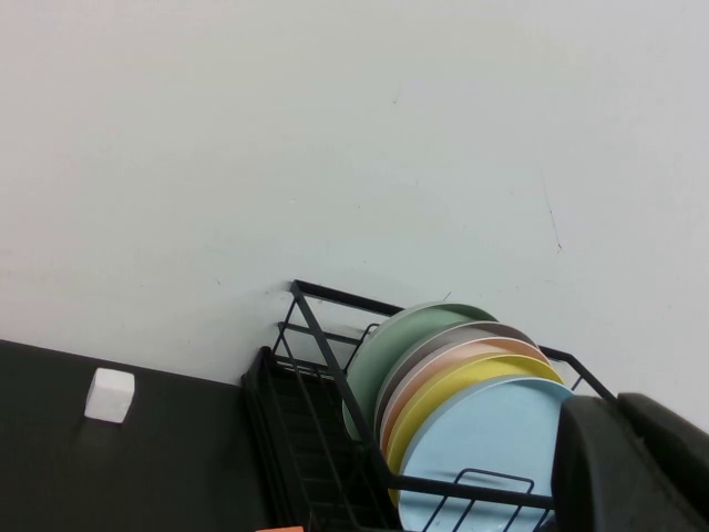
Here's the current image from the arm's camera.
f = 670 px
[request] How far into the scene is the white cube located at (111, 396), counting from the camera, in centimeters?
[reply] The white cube located at (111, 396) sits about 59.7 centimeters away.
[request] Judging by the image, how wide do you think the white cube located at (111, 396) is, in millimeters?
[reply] Approximately 37 millimeters.
